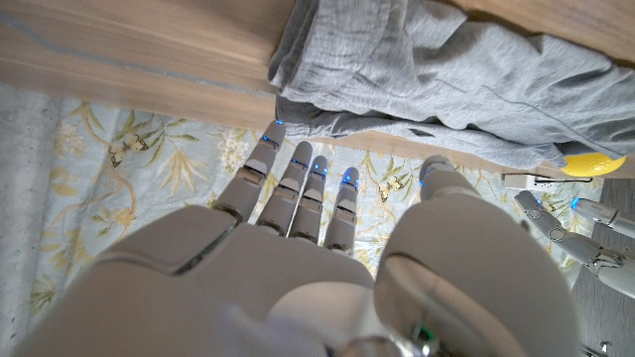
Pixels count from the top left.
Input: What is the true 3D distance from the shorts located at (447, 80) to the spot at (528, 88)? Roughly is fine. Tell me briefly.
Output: 3 inches or so.
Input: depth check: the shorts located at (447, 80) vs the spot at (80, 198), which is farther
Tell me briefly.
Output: The spot at (80, 198), by depth.
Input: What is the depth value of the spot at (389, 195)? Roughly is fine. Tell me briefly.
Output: The camera is 26 inches from the spot at (389, 195).
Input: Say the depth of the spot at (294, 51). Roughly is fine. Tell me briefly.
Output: Estimated at 7 inches.
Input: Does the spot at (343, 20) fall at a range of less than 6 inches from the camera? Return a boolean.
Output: true
